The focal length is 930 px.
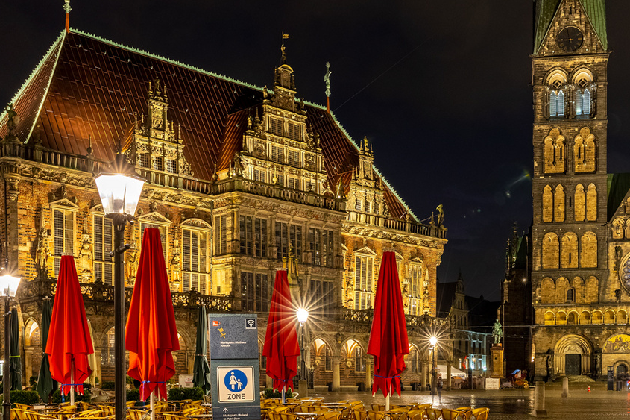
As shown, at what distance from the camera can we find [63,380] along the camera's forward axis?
65.3 feet

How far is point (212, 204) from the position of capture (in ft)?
160

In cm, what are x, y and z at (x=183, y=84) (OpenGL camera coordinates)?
(-731, 701, -5276)

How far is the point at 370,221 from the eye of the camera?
5736 cm

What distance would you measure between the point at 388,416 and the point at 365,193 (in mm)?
39591

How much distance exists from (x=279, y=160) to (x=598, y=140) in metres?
33.2

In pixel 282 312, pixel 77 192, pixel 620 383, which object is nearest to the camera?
pixel 282 312

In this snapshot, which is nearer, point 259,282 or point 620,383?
point 259,282

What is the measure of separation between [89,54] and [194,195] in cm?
895

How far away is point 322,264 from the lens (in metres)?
52.4

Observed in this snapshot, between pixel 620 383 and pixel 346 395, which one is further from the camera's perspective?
pixel 620 383

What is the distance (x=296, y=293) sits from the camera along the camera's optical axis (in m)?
40.7

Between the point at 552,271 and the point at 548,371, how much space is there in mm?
7979

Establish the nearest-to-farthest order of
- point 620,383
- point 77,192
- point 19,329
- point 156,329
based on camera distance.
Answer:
point 156,329, point 19,329, point 77,192, point 620,383

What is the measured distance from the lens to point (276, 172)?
167 feet

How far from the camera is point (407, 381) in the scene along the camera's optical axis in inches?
2320

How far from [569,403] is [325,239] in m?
18.8

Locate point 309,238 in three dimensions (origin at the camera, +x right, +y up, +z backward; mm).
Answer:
(-268, -1584, -51907)

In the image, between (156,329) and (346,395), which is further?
(346,395)

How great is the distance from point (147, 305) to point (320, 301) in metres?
35.8

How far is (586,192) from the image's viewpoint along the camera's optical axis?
240 feet

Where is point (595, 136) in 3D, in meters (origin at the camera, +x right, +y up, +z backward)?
(22.56, 5.95, -73.52)

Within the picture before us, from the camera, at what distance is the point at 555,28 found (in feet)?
247
